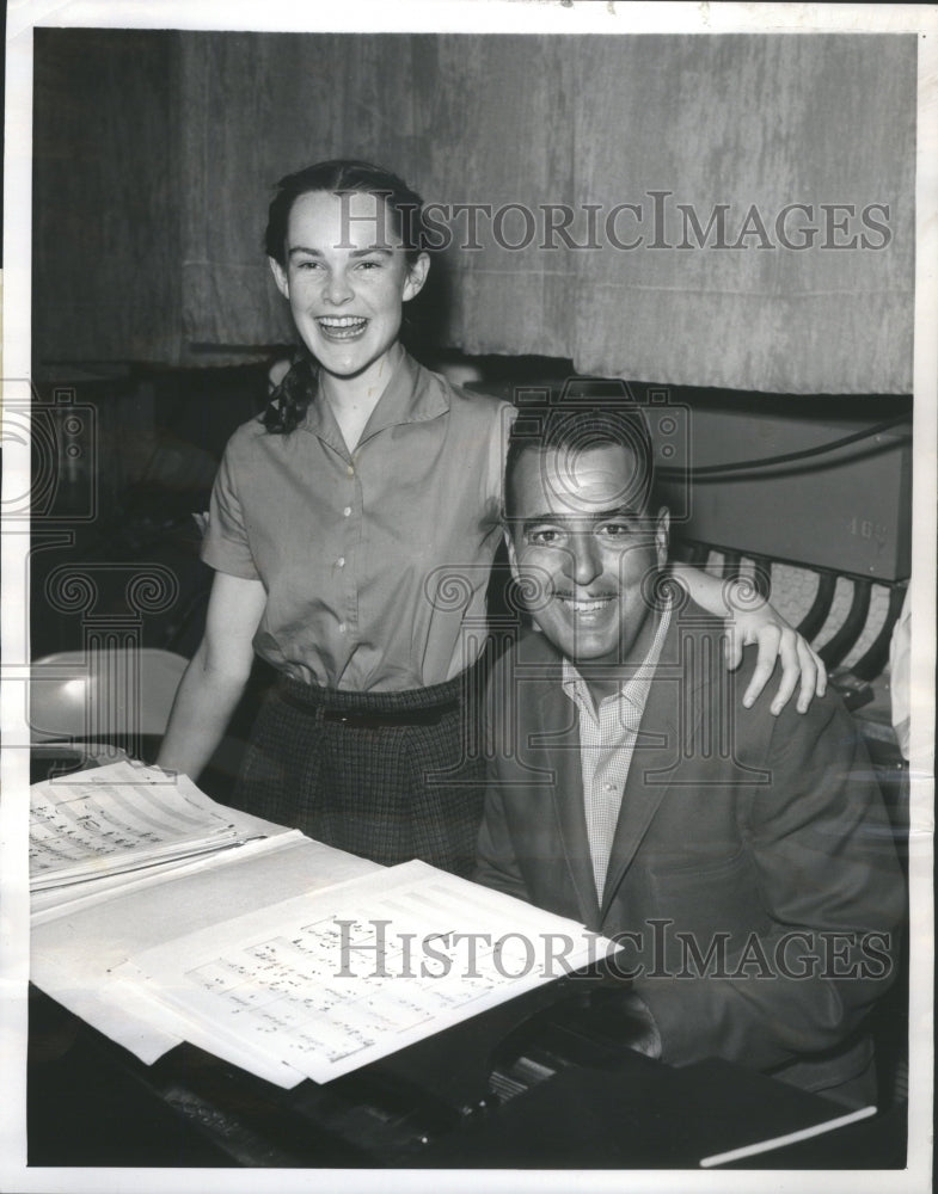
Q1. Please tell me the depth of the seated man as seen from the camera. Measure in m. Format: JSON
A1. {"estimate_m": 2.16}

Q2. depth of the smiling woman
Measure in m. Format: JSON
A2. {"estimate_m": 2.18}

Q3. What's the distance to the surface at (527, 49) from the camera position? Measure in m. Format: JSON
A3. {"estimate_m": 2.14}

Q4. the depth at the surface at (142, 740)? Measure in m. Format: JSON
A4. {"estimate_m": 2.21}

